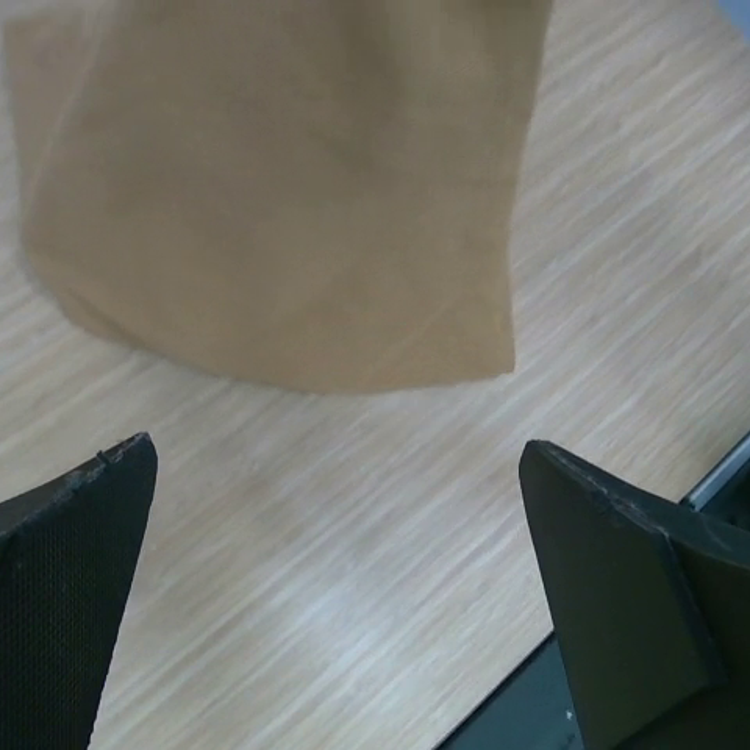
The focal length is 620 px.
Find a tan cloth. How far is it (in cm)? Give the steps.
Pixel: (271, 183)
Endpoints: (24, 196), (513, 196)
Size in pixels = 513 - 24 = 489 px
Physical size ≈ 31.2 cm
Distance = focal length · physical size / size in pixels = 620 · 31.2 / 489 = 39.6 cm
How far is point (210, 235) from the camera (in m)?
0.378
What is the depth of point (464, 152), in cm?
42.2
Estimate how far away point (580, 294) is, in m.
0.415
